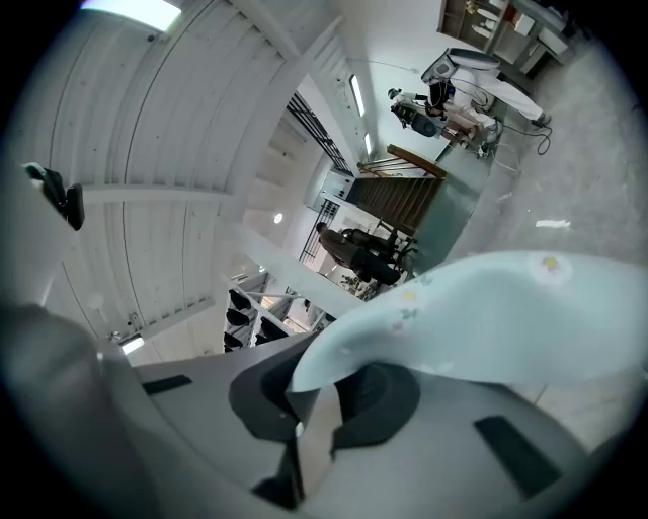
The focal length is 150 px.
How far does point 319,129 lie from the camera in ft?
11.049

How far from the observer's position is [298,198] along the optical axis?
7.580 meters

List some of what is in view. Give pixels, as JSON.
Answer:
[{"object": "cloth", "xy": [506, 314]}]

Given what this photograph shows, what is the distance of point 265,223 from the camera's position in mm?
7105

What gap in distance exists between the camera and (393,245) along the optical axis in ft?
7.293

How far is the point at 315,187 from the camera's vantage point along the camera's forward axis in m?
7.761

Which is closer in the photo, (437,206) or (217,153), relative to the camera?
(217,153)

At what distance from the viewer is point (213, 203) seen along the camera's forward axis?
1.657m

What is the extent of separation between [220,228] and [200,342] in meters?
2.777

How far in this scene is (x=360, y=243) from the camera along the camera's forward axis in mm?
2203

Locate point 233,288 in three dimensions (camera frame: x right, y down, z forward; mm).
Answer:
(-848, 263, 1267)

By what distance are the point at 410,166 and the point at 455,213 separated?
6.881 ft

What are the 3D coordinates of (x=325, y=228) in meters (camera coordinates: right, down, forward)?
(-0.020, -0.459, 2.276)

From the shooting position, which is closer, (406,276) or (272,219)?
(406,276)

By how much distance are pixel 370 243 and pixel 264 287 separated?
62.90 inches

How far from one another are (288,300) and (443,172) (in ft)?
11.502

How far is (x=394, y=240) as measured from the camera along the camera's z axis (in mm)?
2203
